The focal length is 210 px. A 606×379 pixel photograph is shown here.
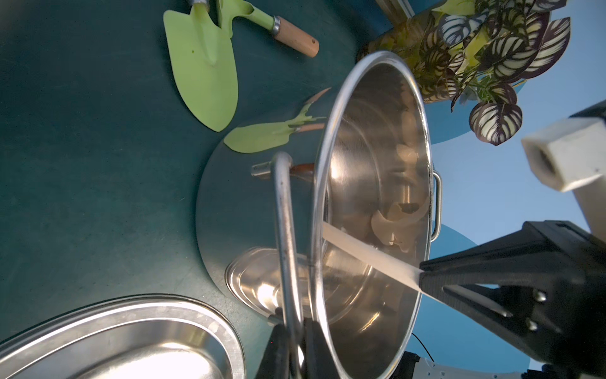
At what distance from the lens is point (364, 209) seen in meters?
0.320

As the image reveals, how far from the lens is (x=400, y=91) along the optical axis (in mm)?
208

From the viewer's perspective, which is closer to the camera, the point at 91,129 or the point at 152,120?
the point at 91,129

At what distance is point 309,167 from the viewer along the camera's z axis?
11.0 cm

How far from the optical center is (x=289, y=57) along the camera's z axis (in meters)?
0.314

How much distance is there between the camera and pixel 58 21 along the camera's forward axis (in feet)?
0.495

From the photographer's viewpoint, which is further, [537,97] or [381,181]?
[537,97]

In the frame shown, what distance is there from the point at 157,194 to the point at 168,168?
0.025 meters

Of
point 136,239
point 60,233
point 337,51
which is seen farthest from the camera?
point 337,51

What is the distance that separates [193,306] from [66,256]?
0.362 feet

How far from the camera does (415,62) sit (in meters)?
0.386

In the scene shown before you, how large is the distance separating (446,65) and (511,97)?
0.104 meters

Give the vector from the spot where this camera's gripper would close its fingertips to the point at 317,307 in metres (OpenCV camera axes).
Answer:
(0.008, -0.003, 0.001)

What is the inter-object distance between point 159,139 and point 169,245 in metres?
0.095

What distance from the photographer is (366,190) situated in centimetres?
31.4

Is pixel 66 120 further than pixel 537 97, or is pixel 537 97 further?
pixel 537 97

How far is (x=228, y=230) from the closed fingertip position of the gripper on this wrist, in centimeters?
11.4

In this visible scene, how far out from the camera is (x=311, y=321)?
86mm

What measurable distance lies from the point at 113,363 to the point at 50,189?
0.136 meters

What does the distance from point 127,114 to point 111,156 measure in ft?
0.118

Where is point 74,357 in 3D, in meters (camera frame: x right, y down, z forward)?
(-0.168, 0.112, 0.157)

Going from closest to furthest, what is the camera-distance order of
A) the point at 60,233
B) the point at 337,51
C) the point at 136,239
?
the point at 60,233 < the point at 136,239 < the point at 337,51

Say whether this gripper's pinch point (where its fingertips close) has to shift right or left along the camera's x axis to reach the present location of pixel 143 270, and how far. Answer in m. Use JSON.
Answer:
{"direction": "left", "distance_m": 0.142}

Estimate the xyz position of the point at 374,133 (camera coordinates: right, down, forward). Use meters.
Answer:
(0.094, -0.075, 0.270)

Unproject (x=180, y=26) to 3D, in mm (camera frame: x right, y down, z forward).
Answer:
(-112, -149, 198)

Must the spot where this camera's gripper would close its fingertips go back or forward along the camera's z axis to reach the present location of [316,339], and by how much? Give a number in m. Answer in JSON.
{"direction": "back", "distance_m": 0.018}

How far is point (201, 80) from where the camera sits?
8.55 inches
